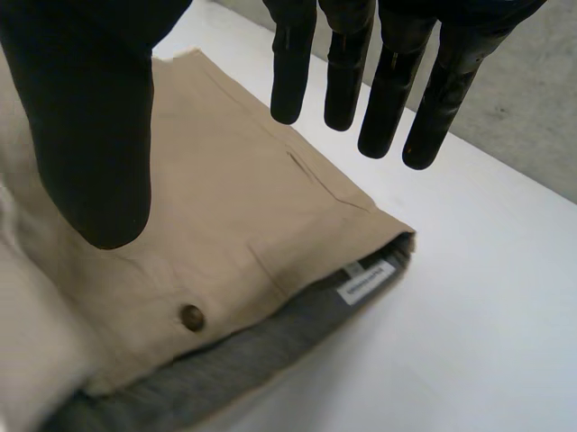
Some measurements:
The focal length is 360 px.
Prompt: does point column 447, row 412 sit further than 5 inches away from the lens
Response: Yep

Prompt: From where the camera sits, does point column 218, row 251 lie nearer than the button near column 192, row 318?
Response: Nope

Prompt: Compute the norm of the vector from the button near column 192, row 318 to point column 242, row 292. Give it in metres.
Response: 0.044 metres

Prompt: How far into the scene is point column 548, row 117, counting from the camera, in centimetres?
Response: 59.1 centimetres

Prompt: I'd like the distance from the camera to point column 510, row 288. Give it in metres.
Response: 0.372 metres

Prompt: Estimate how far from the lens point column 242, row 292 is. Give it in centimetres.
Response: 27.4 centimetres

